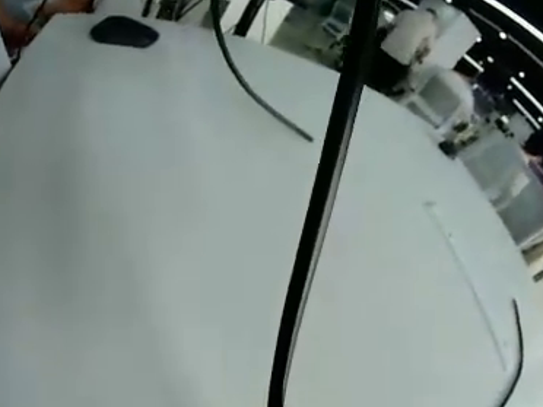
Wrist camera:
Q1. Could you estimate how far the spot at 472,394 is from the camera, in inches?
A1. Approximately 9.3 inches.

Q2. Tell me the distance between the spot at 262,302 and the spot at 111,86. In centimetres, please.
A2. Approximately 26.9 centimetres.

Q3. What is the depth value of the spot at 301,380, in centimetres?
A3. Approximately 17.0 centimetres.

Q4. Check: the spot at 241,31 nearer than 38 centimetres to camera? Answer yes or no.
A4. No.

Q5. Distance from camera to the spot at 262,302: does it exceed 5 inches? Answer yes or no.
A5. Yes.

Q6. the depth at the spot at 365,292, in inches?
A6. Approximately 10.0 inches.

